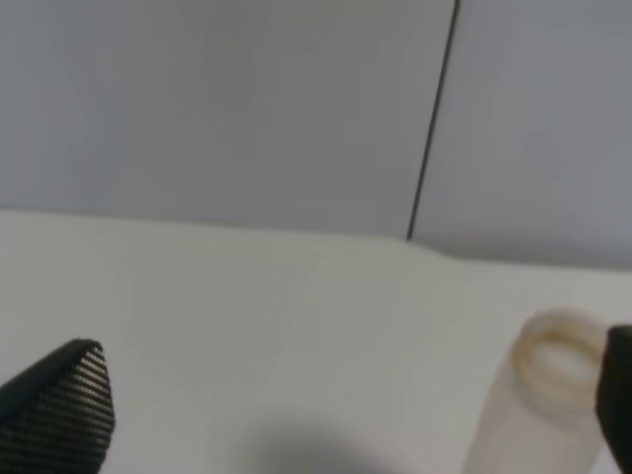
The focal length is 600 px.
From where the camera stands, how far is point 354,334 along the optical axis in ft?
1.217

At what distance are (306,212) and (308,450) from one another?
0.758 ft

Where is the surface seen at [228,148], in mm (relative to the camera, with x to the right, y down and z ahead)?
(-67, -66, 464)

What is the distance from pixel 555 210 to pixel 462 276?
10.8cm

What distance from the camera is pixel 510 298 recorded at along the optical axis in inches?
16.71

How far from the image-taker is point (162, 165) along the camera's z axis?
47.2 centimetres

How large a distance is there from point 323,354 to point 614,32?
0.977 ft

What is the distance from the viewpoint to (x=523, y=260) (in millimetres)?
503

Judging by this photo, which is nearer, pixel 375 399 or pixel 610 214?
pixel 375 399

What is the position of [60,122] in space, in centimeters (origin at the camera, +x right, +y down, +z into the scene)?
(-19.2, -8.4, 45.8)

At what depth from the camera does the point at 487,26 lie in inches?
16.47

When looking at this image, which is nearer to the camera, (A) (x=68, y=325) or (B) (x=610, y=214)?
(A) (x=68, y=325)

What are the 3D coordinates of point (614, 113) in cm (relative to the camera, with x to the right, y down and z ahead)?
(22.0, -8.9, 44.6)

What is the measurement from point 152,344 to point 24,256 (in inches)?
5.18

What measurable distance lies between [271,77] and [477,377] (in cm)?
24.8

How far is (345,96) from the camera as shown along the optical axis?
441mm

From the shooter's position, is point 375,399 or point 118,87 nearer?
point 375,399

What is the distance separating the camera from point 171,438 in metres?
0.293

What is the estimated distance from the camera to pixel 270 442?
29.6cm

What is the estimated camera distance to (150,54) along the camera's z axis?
16.97 inches

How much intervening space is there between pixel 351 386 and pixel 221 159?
21.7 centimetres
